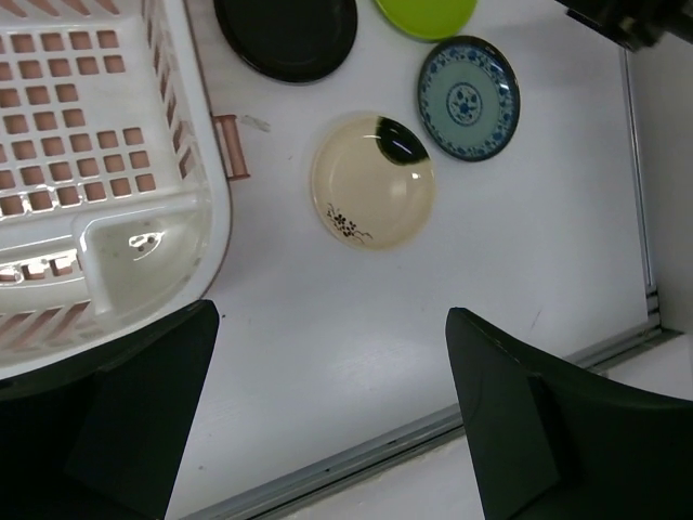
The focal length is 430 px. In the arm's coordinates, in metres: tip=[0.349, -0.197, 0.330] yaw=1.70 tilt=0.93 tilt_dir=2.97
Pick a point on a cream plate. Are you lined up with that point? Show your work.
Cream plate: pixel (371, 178)
Spot straight below the gripper: (229, 274)
Error right in the picture ≈ 0.157 m
Error up in the picture ≈ 0.110 m
Picture right, in the arm's axes = (cos(yaw), sin(yaw)) = (cos(1.70), sin(1.70)) = (-0.129, 0.992)
Picture up, in the arm's axes = (-sin(yaw), cos(yaw)) = (-0.992, -0.129)
Move = error right · picture right + error up · picture up = 0.157 · (-0.129, 0.992) + 0.110 · (-0.992, -0.129) = (-0.129, 0.142) m
Target = tip + move = (0.349, -0.197) + (-0.129, 0.142) = (0.220, -0.055) m
Length of the move = √((-0.129)² + 0.142²) = 0.192 m
Lined up (within 0.02 m)? 0.192 ≥ 0.02, so no
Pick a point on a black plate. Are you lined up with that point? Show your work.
Black plate: pixel (295, 40)
Spot straight below the gripper: (229, 274)
Error right in the picture ≈ 0.063 m
Error up in the picture ≈ 0.247 m
Picture right, in the arm's axes = (cos(yaw), sin(yaw)) = (cos(1.70), sin(1.70)) = (-0.129, 0.992)
Picture up, in the arm's axes = (-sin(yaw), cos(yaw)) = (-0.992, -0.129)
Move = error right · picture right + error up · picture up = 0.063 · (-0.129, 0.992) + 0.247 · (-0.992, -0.129) = (-0.253, 0.031) m
Target = tip + move = (0.349, -0.197) + (-0.253, 0.031) = (0.096, -0.166) m
Length of the move = √((-0.253)² + 0.031²) = 0.255 m
Lined up (within 0.02 m)? 0.255 ≥ 0.02, so no
